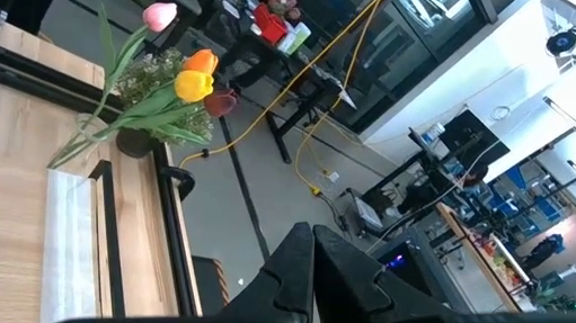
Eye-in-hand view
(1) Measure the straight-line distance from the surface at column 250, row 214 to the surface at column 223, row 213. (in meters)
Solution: 0.24 metres
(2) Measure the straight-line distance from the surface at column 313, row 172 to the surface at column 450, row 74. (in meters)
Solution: 2.87 metres
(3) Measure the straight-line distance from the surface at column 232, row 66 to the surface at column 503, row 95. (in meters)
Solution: 4.07 metres
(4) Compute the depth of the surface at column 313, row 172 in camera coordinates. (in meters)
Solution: 3.66 metres
